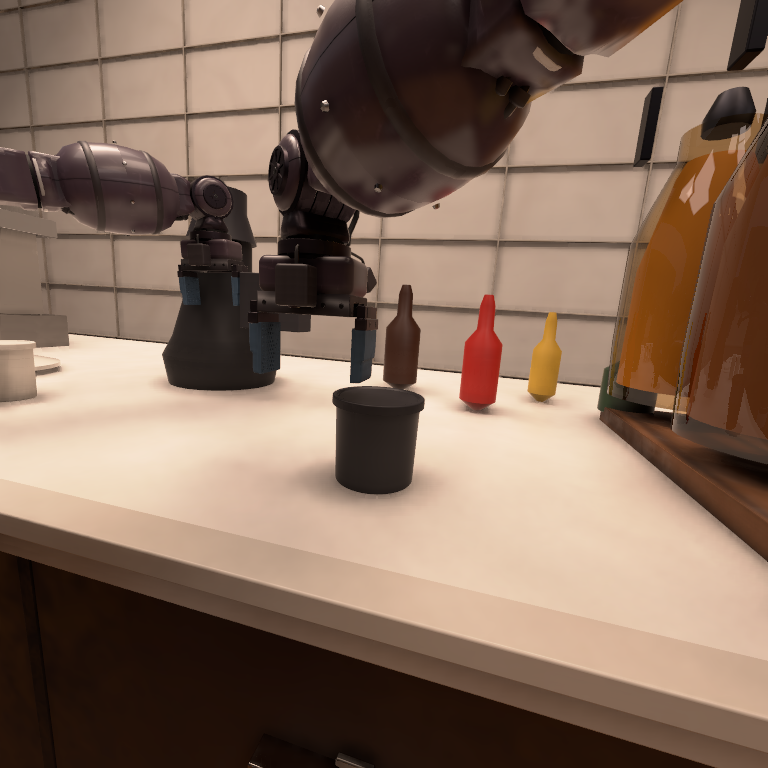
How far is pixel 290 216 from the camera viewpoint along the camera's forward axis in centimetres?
33.2

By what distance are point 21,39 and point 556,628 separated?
12.811 ft

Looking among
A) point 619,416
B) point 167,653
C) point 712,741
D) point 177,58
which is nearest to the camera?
point 712,741

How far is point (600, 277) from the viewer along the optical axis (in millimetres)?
1735

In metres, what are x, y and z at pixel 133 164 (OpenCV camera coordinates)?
(-0.367, -0.322, 0.543)

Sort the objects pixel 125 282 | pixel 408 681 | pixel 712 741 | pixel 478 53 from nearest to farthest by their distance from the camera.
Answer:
pixel 478 53 < pixel 712 741 < pixel 408 681 < pixel 125 282

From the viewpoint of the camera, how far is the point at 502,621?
0.216 meters

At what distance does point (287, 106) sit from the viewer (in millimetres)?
1963

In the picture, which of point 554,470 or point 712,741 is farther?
point 554,470

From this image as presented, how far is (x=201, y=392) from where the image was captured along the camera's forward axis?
71.8 centimetres

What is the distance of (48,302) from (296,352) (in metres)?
1.928

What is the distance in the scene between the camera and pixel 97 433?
1.539 ft

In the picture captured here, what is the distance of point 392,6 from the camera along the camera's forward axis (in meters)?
0.171

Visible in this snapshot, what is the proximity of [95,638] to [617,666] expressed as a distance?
0.570 m

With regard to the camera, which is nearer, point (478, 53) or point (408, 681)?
point (478, 53)

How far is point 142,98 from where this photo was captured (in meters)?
2.186

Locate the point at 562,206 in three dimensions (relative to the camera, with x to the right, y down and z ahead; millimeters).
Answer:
(833, -828, 1727)

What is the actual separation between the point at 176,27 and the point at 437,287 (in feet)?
6.785

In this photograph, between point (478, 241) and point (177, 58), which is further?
point (177, 58)

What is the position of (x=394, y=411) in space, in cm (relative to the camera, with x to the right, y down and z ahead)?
(1.0, 2.5, 33.7)

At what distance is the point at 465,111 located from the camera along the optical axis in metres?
0.187

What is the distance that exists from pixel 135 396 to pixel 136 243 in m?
2.245

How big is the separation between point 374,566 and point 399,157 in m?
0.260
